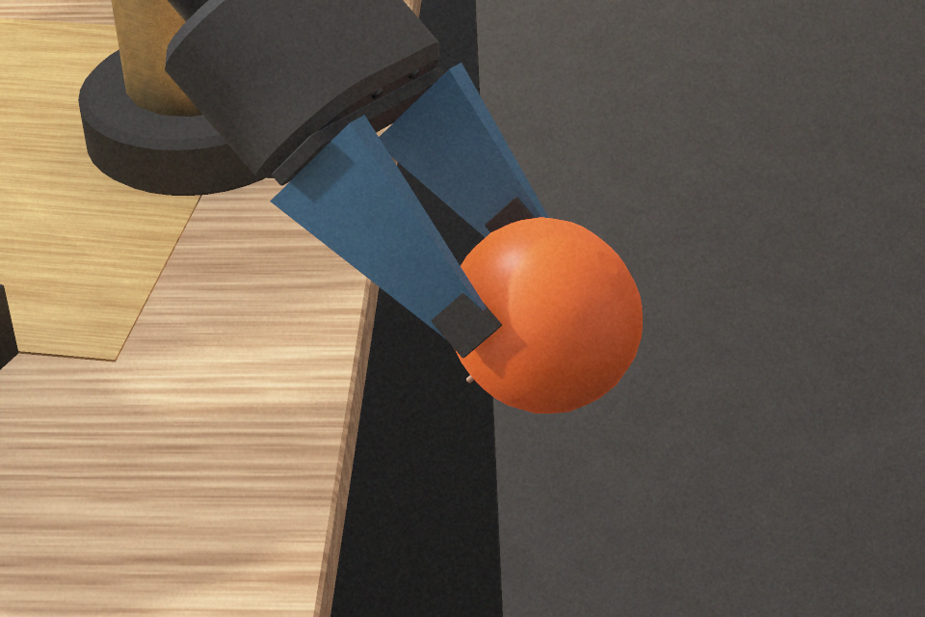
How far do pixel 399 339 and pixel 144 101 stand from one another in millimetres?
801

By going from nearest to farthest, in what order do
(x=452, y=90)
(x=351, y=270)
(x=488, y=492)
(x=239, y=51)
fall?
(x=239, y=51) → (x=452, y=90) → (x=351, y=270) → (x=488, y=492)

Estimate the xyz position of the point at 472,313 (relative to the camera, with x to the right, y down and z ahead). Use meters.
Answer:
(0.004, 0.002, 0.761)

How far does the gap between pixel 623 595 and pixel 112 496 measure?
4.195 feet

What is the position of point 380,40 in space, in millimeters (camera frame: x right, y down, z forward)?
(-32, -102, 789)

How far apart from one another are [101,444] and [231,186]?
201mm

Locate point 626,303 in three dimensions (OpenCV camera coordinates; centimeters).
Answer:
(6.2, -0.2, 77.9)

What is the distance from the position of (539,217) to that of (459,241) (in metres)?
0.96

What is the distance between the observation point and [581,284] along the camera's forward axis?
76.7cm

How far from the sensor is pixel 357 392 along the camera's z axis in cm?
96.9

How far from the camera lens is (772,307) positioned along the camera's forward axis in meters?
2.50

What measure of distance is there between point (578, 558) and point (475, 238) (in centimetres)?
50.5

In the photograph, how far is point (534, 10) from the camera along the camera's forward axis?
3.11m

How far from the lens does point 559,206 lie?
268.8 cm

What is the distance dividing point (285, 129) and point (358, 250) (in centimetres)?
5.3

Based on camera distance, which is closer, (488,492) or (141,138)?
(141,138)

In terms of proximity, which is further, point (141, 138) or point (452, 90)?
point (141, 138)

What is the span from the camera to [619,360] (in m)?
0.78

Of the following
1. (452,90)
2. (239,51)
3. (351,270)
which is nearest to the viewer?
(239,51)

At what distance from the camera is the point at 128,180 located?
1.08 meters

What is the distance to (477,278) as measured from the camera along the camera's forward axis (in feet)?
2.55

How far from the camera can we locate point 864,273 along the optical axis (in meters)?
2.54
